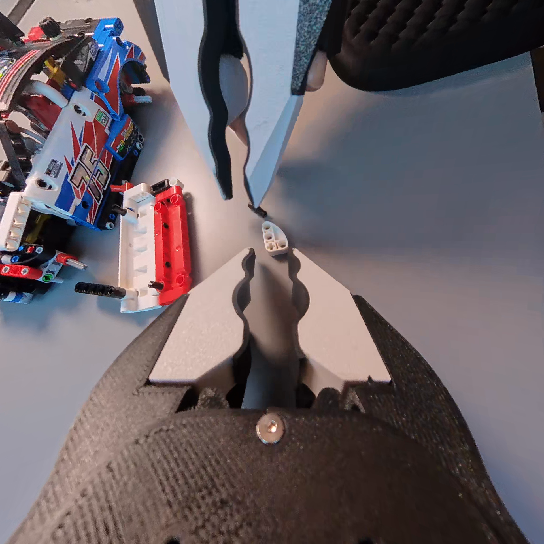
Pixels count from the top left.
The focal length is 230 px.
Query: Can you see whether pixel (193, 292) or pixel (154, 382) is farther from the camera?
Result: I'd go with pixel (193, 292).
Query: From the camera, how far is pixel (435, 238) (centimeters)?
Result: It's 14.7 cm away.
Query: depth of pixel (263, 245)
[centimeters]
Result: The camera is 16.3 cm from pixel (263, 245).
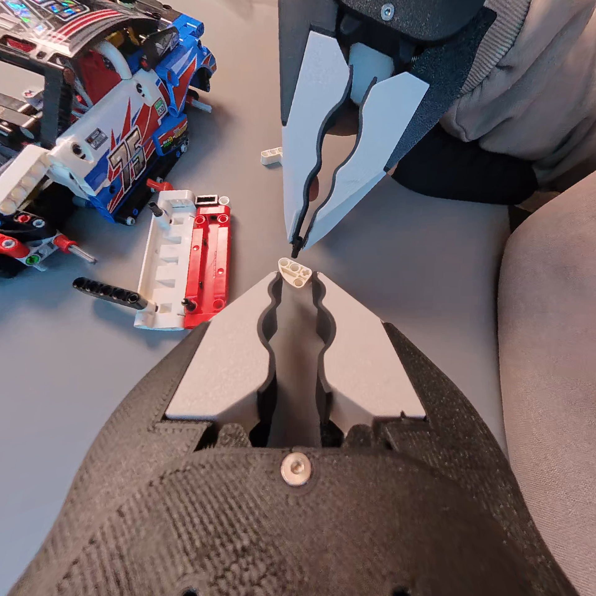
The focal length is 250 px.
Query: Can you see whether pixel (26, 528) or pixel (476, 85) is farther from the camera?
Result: I'd go with pixel (476, 85).
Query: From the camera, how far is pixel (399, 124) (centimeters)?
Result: It's 12.8 cm away.
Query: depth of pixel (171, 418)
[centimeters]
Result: The camera is 6.3 cm from pixel (171, 418).
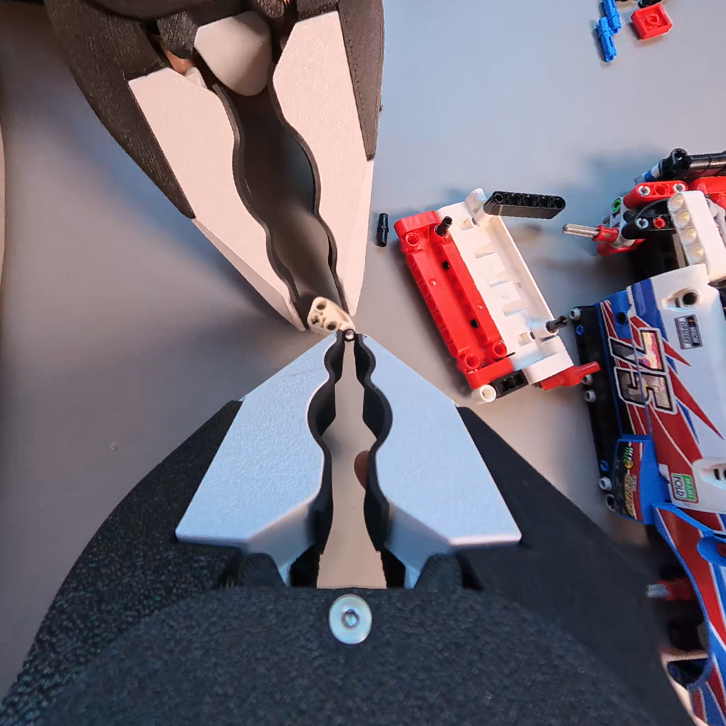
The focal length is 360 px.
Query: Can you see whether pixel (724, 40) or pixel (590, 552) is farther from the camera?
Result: I'd go with pixel (724, 40).
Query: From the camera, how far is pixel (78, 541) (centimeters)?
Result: It's 15.5 cm away.
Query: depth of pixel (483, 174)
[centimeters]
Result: The camera is 19.4 cm from pixel (483, 174).
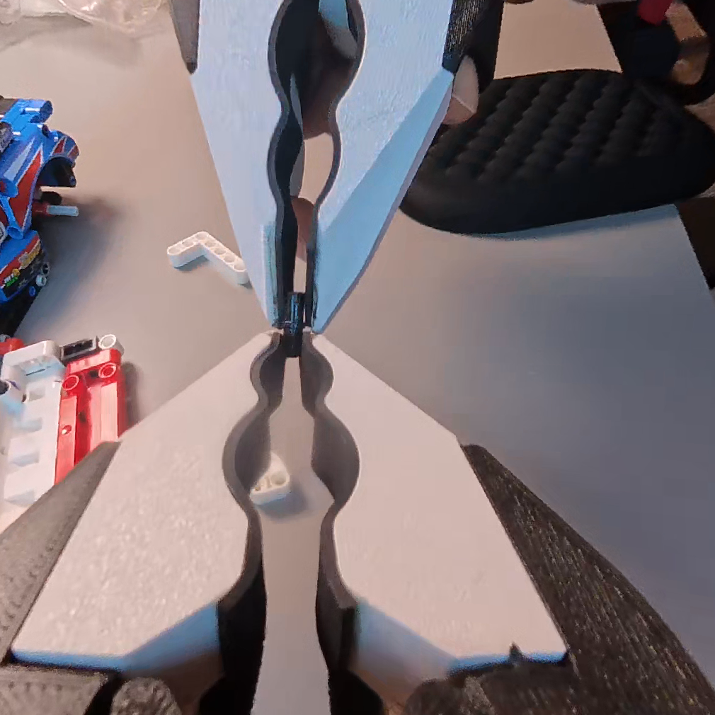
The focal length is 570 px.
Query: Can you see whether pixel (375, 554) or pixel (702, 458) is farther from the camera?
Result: I'd go with pixel (702, 458).
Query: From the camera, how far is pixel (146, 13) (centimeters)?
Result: It's 46.4 cm away.
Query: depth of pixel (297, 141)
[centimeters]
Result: The camera is 14.7 cm from pixel (297, 141).
